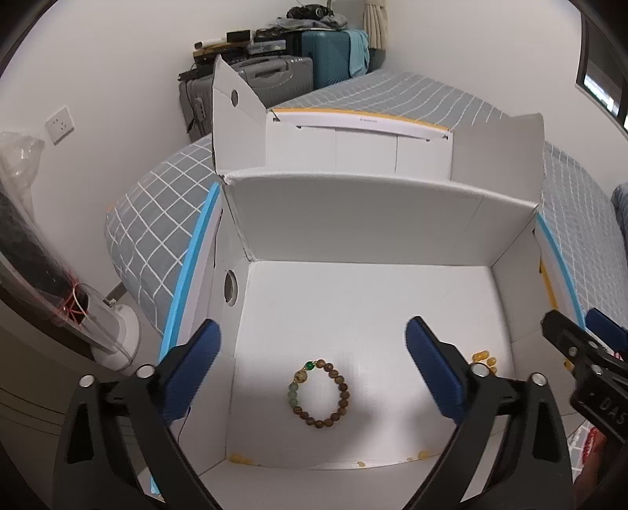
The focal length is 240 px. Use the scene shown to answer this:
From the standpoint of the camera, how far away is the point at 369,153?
1.249 ft

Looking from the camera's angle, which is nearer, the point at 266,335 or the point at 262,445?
the point at 262,445

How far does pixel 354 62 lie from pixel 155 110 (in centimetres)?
84.8

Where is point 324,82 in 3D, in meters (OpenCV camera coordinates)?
(0.047, -0.700, 0.783)

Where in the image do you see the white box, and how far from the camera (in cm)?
(353,220), 22.0 cm

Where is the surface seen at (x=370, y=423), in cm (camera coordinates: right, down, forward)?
(5.4, 15.3, 17.9)

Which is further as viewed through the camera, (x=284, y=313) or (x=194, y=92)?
(x=194, y=92)

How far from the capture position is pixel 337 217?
217 millimetres

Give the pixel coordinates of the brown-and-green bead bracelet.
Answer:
(319, 393)

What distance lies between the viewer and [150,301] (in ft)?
0.870

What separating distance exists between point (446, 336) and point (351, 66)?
3.609ft

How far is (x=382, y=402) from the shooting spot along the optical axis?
0.190 meters

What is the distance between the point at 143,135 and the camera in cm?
60.5

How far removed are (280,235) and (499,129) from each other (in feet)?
1.120

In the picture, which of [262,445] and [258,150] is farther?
[258,150]

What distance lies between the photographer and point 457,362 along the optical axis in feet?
0.232

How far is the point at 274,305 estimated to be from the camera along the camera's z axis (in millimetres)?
247

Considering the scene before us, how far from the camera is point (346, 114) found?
0.358m

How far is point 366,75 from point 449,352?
3.715ft
